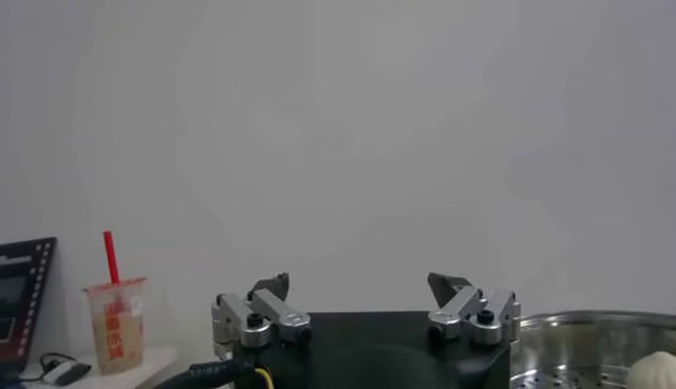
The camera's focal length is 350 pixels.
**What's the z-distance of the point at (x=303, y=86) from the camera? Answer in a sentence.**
The distance between the lens and the point at (x=303, y=86) is 26.8 in.

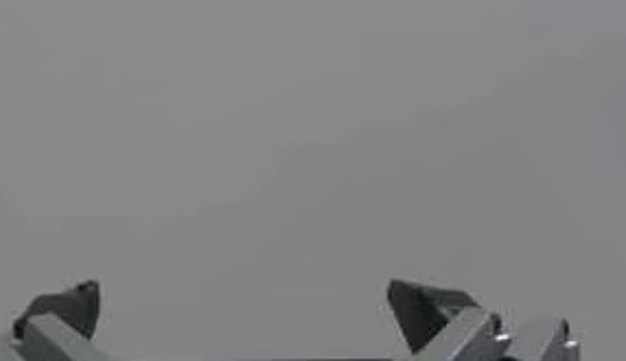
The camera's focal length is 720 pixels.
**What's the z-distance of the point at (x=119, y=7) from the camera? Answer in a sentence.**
The distance between the lens and the point at (x=119, y=7) is 24.8 in.

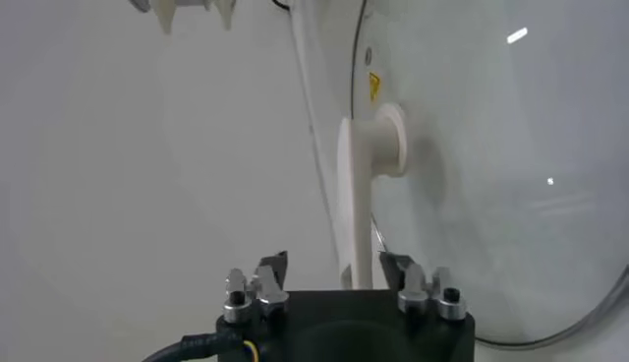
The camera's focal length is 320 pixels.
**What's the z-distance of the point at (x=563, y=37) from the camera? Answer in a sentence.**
The distance between the lens and the point at (x=563, y=37) is 5.5 in.

